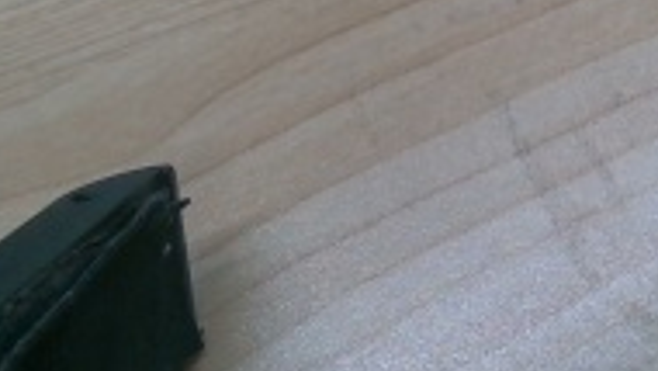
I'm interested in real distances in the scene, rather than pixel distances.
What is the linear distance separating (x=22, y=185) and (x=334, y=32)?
4.9 cm

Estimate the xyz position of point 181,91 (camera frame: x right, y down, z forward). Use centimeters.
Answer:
(-2.1, -1.4, 11.6)

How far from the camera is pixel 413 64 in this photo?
0.366 feet

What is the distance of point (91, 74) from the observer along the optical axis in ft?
0.39

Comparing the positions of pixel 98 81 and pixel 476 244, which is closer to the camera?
pixel 476 244

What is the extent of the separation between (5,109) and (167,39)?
25 mm

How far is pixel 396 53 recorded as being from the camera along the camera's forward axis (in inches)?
4.44

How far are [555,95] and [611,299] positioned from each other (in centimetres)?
3.1

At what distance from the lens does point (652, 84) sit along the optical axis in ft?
0.34

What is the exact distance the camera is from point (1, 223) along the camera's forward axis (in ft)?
0.37

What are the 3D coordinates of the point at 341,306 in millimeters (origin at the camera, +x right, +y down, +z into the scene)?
(2, 15, 99)

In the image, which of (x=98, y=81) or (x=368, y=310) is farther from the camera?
(x=98, y=81)

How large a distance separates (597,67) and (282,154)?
0.157 ft

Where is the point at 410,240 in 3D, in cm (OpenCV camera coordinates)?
(1.1, 0.7, 10.0)

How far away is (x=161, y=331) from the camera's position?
83 mm

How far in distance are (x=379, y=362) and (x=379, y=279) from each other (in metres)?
0.01

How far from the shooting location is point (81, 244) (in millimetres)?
72

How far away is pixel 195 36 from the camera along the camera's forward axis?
0.12 m

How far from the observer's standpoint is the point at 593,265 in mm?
94

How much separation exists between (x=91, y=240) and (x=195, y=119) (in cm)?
4.3

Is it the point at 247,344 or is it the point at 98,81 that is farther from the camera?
the point at 98,81
